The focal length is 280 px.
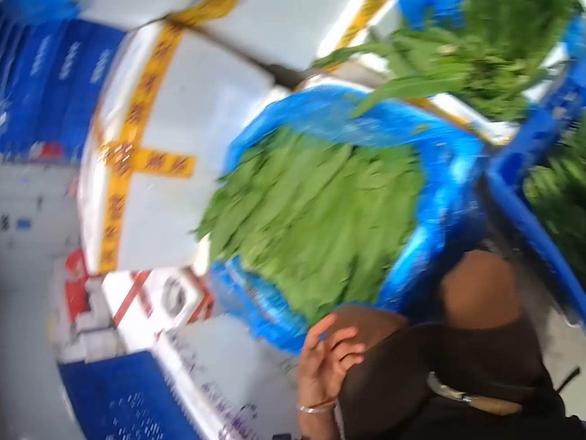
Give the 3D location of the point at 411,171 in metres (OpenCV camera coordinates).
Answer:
(0.233, -0.100, 0.510)

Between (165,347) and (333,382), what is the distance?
19.06 inches

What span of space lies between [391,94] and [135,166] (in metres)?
0.551

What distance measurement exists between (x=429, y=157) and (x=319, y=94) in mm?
282

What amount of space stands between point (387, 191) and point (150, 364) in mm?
770

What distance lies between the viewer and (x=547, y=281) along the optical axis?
0.439 meters

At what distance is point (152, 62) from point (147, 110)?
101 mm

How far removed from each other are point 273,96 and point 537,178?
2.186 feet

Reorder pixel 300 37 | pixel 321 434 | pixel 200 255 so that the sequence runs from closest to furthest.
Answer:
pixel 321 434, pixel 300 37, pixel 200 255

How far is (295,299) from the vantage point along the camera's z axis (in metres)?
0.670

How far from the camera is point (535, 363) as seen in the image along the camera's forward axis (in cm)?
26.2

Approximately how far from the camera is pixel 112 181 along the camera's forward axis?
501 mm

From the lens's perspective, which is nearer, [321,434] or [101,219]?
[321,434]

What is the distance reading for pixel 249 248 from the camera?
662mm

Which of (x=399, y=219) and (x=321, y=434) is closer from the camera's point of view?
(x=321, y=434)

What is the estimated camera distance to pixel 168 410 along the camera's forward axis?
0.559m

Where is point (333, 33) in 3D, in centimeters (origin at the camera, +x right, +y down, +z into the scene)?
(8.0, -46.6, 56.7)

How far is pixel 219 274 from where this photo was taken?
2.607 feet

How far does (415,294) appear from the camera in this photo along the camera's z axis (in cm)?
53.6

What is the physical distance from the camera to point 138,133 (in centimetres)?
49.0

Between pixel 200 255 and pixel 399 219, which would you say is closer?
pixel 399 219

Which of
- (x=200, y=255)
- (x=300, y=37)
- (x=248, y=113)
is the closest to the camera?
(x=300, y=37)

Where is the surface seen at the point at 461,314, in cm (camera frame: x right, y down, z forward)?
(22.4, 12.6, 30.4)
